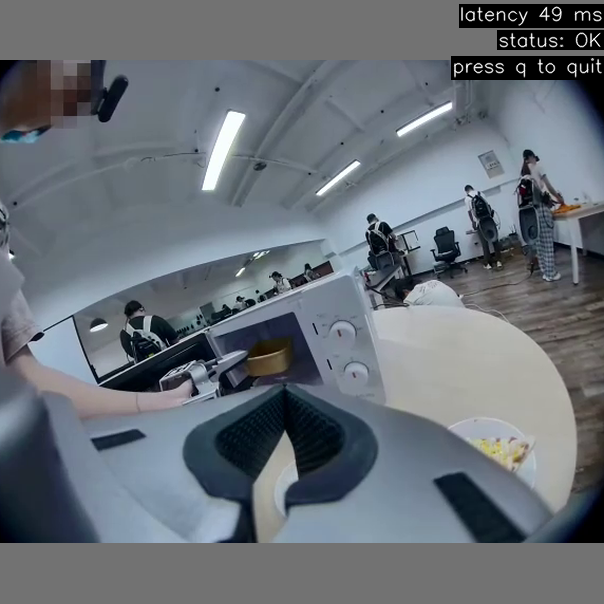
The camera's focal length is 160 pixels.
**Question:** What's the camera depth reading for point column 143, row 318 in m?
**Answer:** Roughly 1.05 m.

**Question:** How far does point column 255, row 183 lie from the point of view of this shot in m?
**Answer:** Roughly 2.65 m.

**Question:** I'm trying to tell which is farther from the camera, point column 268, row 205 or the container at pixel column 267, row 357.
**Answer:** Point column 268, row 205.

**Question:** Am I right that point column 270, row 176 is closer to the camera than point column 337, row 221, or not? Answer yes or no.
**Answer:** Yes.

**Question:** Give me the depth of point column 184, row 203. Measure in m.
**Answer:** Roughly 2.36 m.

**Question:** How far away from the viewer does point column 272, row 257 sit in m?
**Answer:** Roughly 4.89 m.

